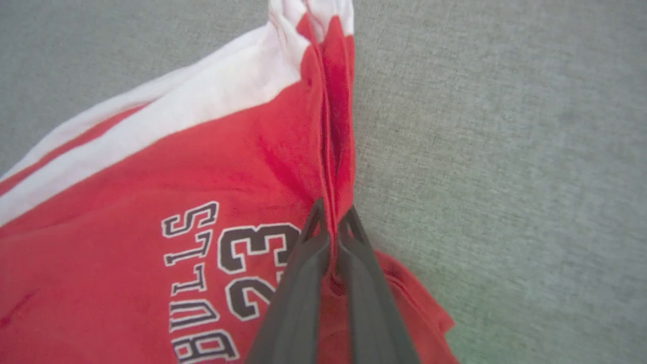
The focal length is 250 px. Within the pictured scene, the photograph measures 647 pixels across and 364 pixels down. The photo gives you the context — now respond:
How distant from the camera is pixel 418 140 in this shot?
10.6 cm

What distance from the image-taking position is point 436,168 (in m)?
0.10

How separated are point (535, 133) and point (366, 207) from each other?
0.07 metres

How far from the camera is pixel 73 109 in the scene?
142 mm

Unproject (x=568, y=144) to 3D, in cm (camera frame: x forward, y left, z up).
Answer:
(9.7, -9.9, 1.5)

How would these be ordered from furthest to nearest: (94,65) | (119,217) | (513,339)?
(94,65), (119,217), (513,339)

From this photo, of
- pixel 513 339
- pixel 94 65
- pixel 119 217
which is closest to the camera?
pixel 513 339

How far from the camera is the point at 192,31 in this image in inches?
5.34

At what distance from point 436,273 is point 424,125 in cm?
6.1

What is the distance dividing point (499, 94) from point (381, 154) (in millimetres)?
56

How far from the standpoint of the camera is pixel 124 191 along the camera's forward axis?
12.3 cm

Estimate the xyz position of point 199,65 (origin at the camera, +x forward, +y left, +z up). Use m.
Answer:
(0.127, 0.064, 0.060)

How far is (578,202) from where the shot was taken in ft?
0.30

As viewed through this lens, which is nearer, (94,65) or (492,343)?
(492,343)

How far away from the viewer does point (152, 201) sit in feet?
0.39

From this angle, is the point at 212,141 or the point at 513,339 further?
the point at 212,141

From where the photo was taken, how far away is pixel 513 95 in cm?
10.3

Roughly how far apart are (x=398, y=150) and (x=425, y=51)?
48 millimetres

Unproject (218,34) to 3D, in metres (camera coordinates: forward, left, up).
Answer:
(0.132, 0.056, 0.079)

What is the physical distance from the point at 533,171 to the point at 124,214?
0.597 ft

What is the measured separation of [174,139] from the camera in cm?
12.2

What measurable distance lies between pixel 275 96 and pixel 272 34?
0.03 metres

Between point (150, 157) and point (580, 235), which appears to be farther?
point (150, 157)
